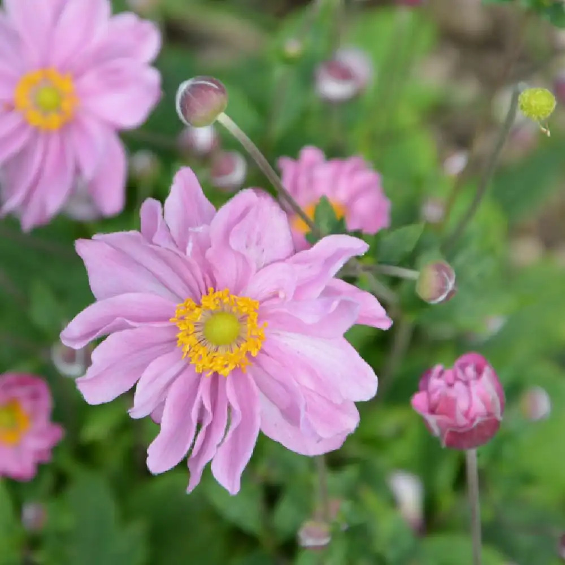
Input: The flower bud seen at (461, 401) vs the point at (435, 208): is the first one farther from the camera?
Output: No.
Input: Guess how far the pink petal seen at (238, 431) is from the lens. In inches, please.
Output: Around 9.1in.
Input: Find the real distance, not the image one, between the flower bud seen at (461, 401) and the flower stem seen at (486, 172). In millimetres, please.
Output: They're about 56mm apart.
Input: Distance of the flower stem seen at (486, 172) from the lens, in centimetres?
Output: Roughly 24.9cm from the viewpoint.
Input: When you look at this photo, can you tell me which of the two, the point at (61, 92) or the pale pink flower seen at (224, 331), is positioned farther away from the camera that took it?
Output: The point at (61, 92) lies farther out.
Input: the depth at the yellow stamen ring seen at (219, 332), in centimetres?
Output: It's roughly 23.4cm from the lens.
